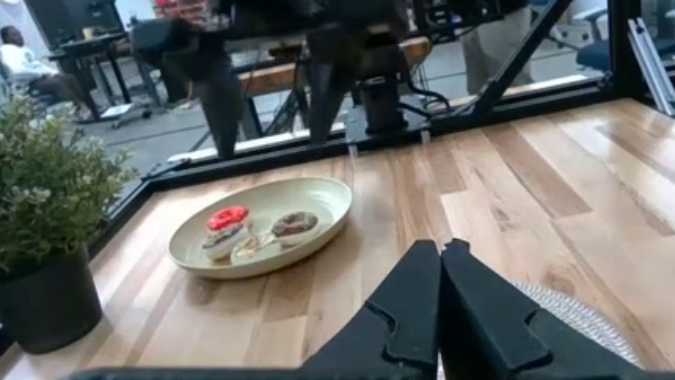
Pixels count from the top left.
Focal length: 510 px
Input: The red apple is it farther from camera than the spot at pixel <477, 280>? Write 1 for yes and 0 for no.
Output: I'd need a view that shows the red apple, and this one doesn't.
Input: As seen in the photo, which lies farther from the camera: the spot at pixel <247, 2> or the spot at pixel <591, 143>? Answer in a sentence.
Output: Of the spot at pixel <247, 2> and the spot at pixel <591, 143>, the one farther from the camera is the spot at pixel <591, 143>.
